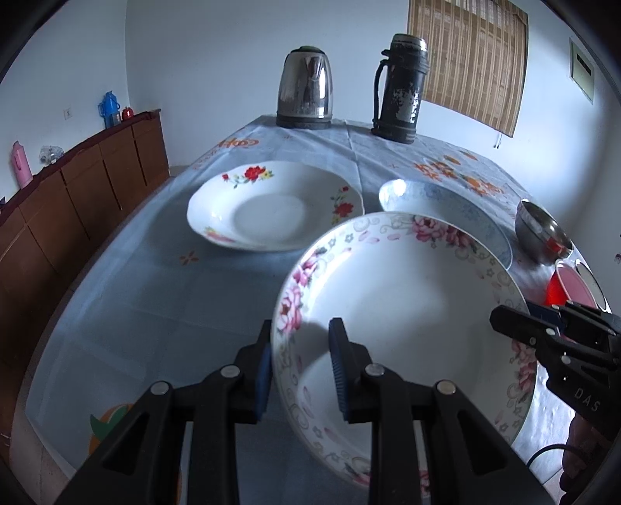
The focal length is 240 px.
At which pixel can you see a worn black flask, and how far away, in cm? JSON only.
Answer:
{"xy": [399, 89], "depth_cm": 45.1}

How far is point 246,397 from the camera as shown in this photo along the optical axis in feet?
0.224

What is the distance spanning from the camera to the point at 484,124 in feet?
4.288

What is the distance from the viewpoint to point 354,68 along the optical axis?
4.189 ft

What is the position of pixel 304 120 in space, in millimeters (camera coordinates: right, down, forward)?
(4, -383, 542)

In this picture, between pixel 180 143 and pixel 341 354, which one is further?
pixel 180 143

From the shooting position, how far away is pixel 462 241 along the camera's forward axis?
0.480 feet

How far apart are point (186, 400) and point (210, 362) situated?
7.6 cm

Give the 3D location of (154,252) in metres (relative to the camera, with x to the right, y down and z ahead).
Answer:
(-0.149, -0.014, 0.204)

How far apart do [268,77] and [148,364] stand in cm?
200.7

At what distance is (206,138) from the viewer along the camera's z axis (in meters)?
1.836

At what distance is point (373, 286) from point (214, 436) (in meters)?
0.128

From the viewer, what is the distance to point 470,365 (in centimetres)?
11.9

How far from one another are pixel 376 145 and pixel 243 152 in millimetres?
305

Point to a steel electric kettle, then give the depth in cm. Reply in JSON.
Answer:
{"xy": [305, 91], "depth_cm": 49.6}

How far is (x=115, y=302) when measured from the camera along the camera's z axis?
15.9 centimetres

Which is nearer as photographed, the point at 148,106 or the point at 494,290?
the point at 494,290

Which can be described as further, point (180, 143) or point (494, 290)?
point (180, 143)

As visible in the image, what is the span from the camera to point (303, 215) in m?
0.249
